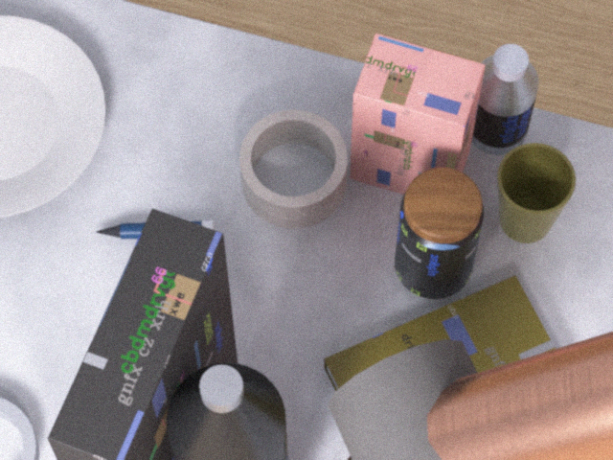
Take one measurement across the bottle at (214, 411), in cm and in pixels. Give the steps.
Physical span ≈ 8.5 cm
Opposite edges: (168, 411), (284, 411)
Span in pixels = 284 − 168 = 116 px
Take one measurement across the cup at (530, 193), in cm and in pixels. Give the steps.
Physical span ≈ 6.5 cm
Opposite edges: (498, 193), (572, 193)
Span in pixels = 572 − 498 = 74 px
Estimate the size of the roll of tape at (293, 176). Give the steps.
Physical span ≈ 10.6 cm
Opposite edges: (293, 110), (293, 228)
Span in pixels = 228 − 110 = 118 px
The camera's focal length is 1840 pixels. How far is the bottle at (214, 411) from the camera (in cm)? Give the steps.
Distance = focal length × physical span / span in pixels = 1840 × 8.5 / 116 = 134.8 cm
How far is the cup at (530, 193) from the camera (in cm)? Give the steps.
Distance = focal length × physical span / span in pixels = 1840 × 6.5 / 74 = 161.6 cm
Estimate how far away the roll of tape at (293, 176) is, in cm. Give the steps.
Distance = focal length × physical span / span in pixels = 1840 × 10.6 / 118 = 165.3 cm
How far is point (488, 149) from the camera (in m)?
1.684
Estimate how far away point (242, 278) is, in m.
1.643
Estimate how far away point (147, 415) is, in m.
1.300
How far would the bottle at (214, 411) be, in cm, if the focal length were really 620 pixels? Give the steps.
Distance = focal length × physical span / span in pixels = 620 × 8.5 / 116 = 45.4 cm
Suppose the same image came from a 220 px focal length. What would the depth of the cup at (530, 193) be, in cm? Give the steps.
Distance = focal length × physical span / span in pixels = 220 × 6.5 / 74 = 19.3 cm
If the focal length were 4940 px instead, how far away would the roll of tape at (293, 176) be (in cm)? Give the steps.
Distance = focal length × physical span / span in pixels = 4940 × 10.6 / 118 = 443.8 cm
